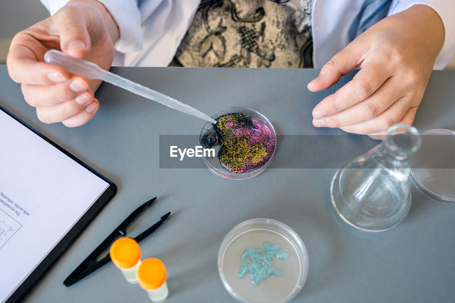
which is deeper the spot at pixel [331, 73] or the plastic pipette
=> spot at pixel [331, 73]
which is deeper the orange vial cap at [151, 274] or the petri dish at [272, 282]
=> petri dish
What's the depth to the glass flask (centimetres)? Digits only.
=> 32.7
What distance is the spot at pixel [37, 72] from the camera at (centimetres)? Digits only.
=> 29.0
